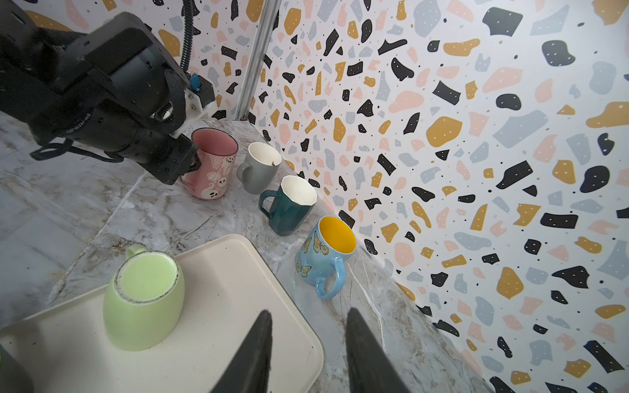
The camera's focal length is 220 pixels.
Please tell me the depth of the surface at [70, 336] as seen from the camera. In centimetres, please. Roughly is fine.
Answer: 25cm.
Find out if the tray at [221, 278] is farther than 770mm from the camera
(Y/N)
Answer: N.
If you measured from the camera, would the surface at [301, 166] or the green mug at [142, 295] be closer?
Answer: The green mug at [142, 295].
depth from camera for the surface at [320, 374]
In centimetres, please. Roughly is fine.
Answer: 35cm.
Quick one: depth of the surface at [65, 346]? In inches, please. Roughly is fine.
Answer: 10in.
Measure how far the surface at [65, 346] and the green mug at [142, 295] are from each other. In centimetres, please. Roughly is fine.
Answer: 12cm.
